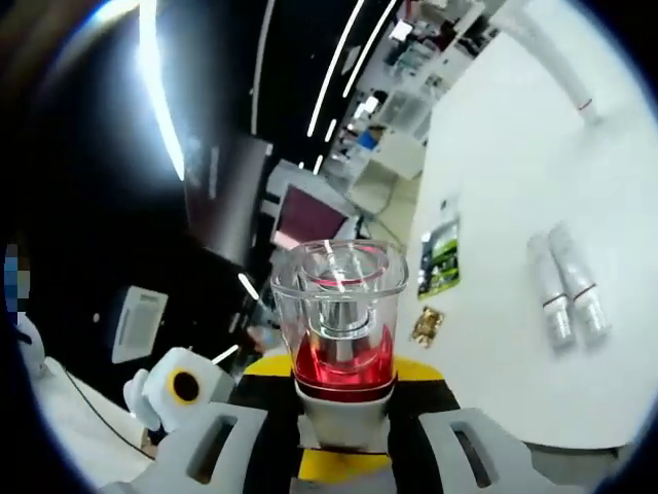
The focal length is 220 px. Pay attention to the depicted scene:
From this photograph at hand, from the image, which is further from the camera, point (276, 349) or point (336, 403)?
point (276, 349)

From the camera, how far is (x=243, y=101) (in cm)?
223.5

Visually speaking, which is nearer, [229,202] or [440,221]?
[440,221]

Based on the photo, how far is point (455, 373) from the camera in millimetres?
230

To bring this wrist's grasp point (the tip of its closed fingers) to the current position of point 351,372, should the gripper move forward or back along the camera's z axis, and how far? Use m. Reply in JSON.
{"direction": "back", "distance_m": 0.056}

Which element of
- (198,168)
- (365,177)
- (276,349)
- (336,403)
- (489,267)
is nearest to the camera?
(336,403)

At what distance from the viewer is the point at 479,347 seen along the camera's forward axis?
0.709 feet

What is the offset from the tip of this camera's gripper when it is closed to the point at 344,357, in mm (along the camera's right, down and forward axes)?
(-11, -20, -56)

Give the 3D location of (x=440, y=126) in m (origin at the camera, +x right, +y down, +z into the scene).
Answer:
(0.373, -0.502, 0.663)

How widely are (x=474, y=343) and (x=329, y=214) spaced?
550 mm

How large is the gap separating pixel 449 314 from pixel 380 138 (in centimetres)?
281.3

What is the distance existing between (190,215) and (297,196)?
0.513m

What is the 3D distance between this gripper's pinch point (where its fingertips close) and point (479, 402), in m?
0.185

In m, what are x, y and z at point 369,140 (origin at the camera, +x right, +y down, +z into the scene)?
(0.365, -1.598, 2.663)

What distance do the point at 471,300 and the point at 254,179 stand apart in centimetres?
59.4

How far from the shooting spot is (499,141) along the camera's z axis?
30.7 cm

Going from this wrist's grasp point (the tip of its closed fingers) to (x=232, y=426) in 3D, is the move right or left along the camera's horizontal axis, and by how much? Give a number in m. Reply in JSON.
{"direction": "left", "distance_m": 0.047}

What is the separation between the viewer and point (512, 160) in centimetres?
26.2

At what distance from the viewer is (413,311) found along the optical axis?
0.402m

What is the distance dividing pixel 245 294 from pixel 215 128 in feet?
14.605

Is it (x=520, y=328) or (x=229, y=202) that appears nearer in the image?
(x=520, y=328)

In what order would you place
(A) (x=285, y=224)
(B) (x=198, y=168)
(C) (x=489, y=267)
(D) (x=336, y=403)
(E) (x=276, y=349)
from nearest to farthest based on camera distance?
(D) (x=336, y=403), (C) (x=489, y=267), (B) (x=198, y=168), (A) (x=285, y=224), (E) (x=276, y=349)

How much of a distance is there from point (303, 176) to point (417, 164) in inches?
105.79

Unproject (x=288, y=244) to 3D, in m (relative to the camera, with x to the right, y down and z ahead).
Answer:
(-0.219, -0.052, 0.858)

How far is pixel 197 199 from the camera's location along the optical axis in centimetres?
66.6

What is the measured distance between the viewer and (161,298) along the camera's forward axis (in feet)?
6.416

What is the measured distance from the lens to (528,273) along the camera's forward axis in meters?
0.187
